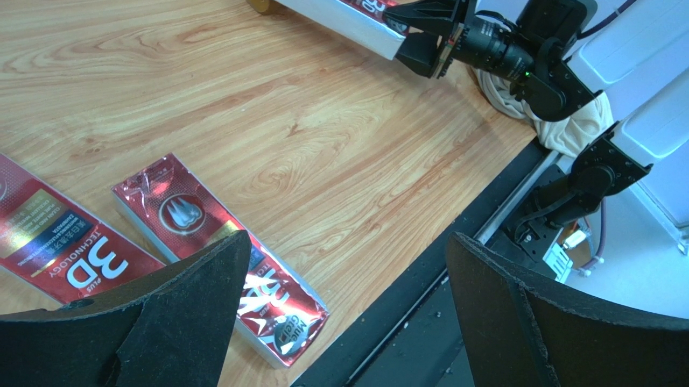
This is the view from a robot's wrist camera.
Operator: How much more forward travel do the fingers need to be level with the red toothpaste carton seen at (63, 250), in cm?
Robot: 4.1 centimeters
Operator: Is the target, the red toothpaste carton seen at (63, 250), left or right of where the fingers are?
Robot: left
